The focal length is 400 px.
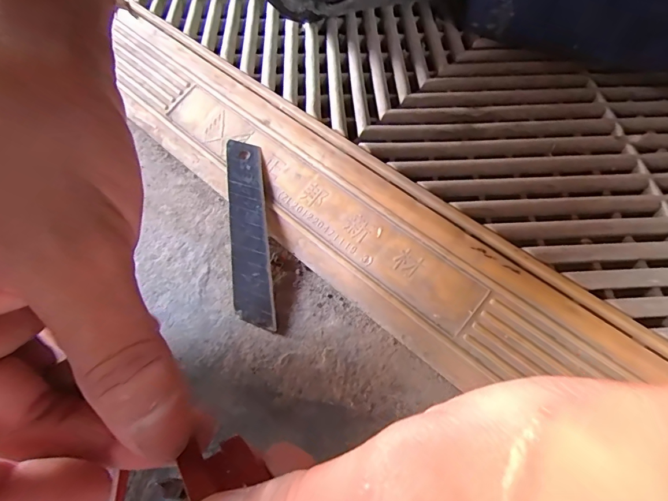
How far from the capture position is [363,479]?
69mm

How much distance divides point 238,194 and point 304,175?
0.034 meters

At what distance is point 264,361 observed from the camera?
0.161 meters

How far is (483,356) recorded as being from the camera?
0.509 ft

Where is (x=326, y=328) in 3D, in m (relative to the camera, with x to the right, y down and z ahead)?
(-0.003, 0.033, 0.169)

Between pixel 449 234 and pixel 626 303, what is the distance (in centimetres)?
7.2

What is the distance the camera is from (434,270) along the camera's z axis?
170 mm

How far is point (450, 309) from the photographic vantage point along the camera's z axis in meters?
0.163

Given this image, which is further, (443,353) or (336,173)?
(336,173)

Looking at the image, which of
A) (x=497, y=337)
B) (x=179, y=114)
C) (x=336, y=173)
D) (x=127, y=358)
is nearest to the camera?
(x=127, y=358)

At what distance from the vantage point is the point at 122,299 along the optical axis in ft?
0.316

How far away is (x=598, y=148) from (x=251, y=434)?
0.212 metres

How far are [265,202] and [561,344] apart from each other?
0.138 meters

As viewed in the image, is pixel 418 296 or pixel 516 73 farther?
pixel 516 73

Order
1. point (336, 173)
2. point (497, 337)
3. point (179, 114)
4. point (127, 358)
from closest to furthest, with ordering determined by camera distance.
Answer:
point (127, 358) → point (497, 337) → point (336, 173) → point (179, 114)

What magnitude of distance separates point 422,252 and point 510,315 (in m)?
0.043

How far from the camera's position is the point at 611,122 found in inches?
8.31

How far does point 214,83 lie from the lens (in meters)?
0.224

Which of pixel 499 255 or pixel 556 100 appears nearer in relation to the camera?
pixel 499 255

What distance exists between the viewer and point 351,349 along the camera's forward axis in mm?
164

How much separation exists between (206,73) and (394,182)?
12.8 cm

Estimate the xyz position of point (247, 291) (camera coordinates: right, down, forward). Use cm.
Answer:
(-3.8, 1.8, 17.5)

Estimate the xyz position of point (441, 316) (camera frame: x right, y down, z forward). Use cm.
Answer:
(4.4, 2.7, 16.3)
